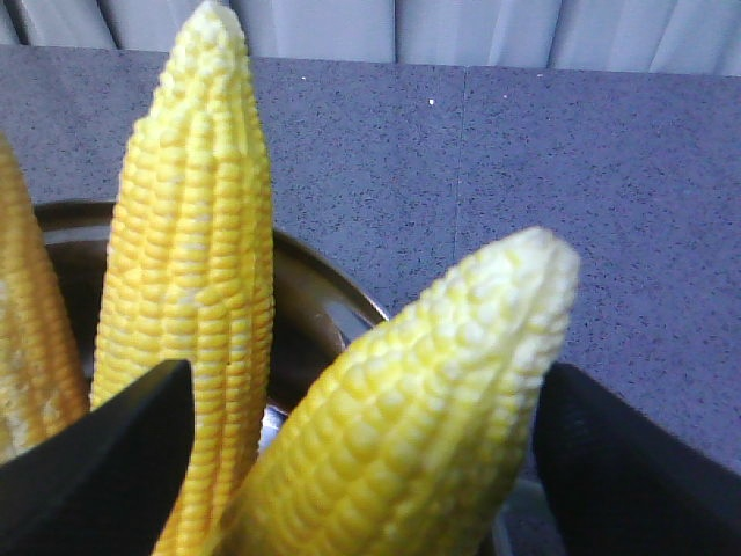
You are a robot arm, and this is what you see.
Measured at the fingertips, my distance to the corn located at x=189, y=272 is 6 cm.
